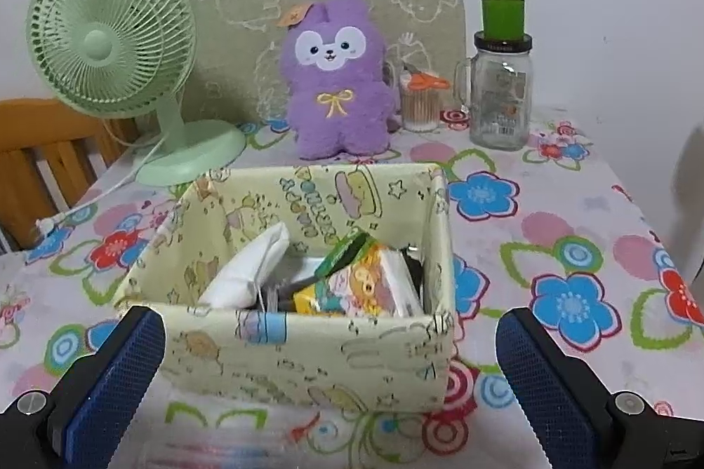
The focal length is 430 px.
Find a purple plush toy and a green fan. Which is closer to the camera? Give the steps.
Purple plush toy: at (342, 105), depth ≈ 51.0 cm
Green fan: at (112, 26), depth ≈ 38.7 cm
Compare the depths: 38.7 < 51.0
Answer: green fan
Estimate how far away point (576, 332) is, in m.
0.272
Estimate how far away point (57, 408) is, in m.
0.064
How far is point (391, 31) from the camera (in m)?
0.581
